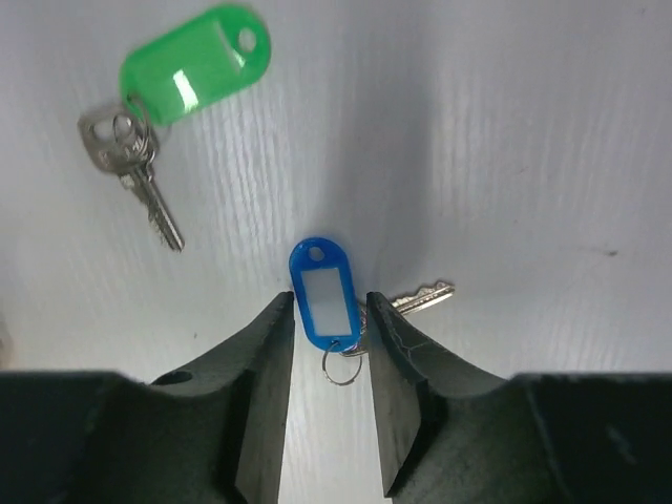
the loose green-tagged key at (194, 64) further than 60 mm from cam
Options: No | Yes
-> Yes
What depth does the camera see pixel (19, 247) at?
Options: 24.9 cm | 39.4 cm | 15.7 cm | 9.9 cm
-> 15.7 cm
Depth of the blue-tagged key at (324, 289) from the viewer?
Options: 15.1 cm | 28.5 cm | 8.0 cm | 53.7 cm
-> 15.1 cm
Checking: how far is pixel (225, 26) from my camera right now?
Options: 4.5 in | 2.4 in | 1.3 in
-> 4.5 in
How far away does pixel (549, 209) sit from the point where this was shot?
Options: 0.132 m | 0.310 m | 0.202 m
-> 0.132 m
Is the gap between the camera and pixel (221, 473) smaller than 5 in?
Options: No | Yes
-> Yes
